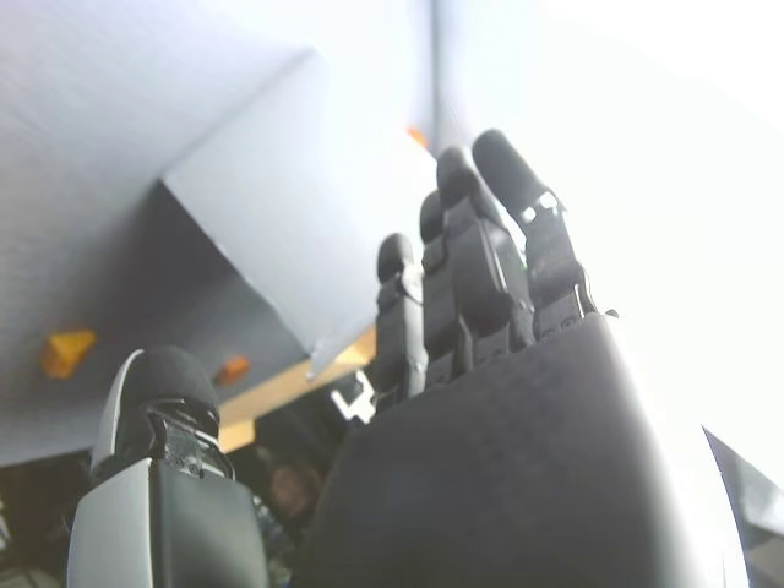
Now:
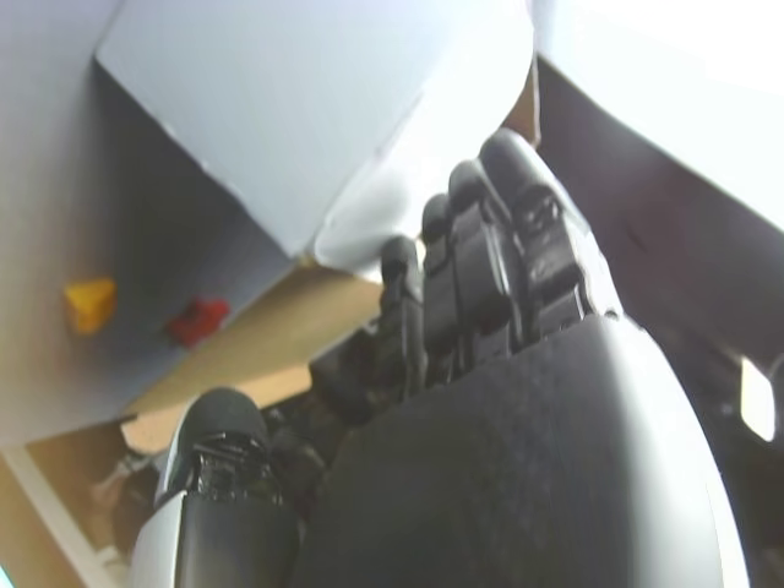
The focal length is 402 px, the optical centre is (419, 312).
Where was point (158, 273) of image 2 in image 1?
[130, 328]
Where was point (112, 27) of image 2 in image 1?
[179, 162]
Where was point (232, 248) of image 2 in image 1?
[197, 310]
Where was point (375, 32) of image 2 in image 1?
[382, 227]
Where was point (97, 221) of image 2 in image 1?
[104, 285]
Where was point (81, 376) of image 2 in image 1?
[24, 415]
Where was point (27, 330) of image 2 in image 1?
[4, 370]
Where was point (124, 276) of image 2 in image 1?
[102, 329]
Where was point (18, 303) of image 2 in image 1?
[10, 346]
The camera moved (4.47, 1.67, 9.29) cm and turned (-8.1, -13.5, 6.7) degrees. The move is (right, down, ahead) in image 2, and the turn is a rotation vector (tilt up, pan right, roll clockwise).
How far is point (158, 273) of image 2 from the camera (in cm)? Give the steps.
Same point in image 1: (130, 328)
Lens distortion: small
With the camera's turn undone = (130, 328) rotated by (8.1, 13.5, -6.7) degrees = (255, 297)
Disparity in x = 255 - 158 = 97 px
Pixels from centre = 255 - 419 = -164 px
Depth = (focal length × move right - pixels from centre × move ahead) / disparity = (402 × 4.47 - (-164) × 9.29) / 97 = (1796.94 - (-1523.56)) / 97 = 3320.5 / 97 = 34.2 cm
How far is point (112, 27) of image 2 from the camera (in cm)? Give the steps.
Same point in image 1: (179, 162)
Lens distortion: small
With the camera's turn undone = (179, 162) rotated by (8.1, 13.5, -6.7) degrees = (267, 137)
Disparity in x = 267 - 112 = 155 px
Pixels from centre = 267 - 419 = -152 px
Depth = (focal length × move right - pixels from centre × move ahead) / disparity = (402 × 4.47 - (-152) × 9.29) / 155 = (1796.94 - (-1412.08)) / 155 = 3209.02 / 155 = 20.7 cm
